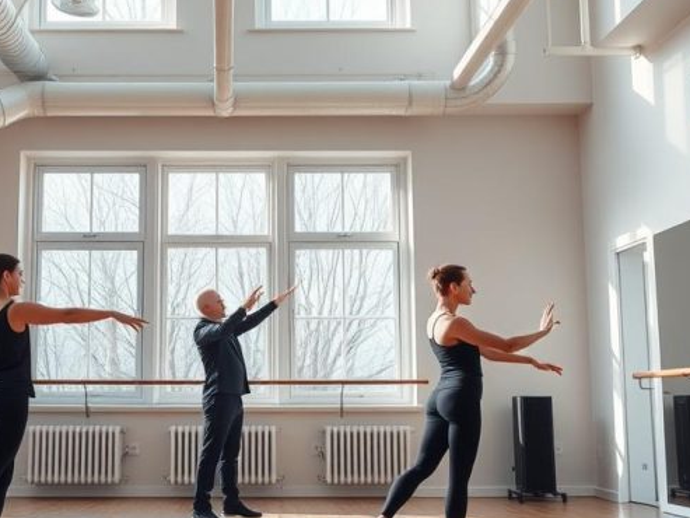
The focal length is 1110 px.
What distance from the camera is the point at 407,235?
8.89m

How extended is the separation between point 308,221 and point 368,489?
2.14 m

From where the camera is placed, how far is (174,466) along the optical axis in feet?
26.9

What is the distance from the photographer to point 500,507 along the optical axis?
7591 mm

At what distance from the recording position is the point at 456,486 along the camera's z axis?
15.4 feet

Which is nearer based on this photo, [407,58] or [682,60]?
[682,60]

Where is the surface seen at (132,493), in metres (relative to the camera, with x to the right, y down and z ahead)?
(-1.58, 1.75, 8.23)

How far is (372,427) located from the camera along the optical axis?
27.8 feet

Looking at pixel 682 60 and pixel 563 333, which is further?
pixel 563 333

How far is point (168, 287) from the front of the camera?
8.79 m

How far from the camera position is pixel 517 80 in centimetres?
866

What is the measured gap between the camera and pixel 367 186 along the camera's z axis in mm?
9068

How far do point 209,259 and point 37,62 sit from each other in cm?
206

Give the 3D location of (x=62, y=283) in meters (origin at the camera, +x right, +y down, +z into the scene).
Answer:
(-2.25, 0.20, 8.74)

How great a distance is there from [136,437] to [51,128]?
2.50m

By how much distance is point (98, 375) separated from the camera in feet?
28.2

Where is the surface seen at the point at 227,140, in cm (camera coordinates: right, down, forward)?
(-92, -93, 871)

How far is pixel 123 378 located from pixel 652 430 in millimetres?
3876

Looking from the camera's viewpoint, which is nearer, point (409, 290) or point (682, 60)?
point (682, 60)

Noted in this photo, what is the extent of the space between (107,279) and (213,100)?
175 centimetres

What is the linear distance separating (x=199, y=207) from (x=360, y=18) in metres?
2.02
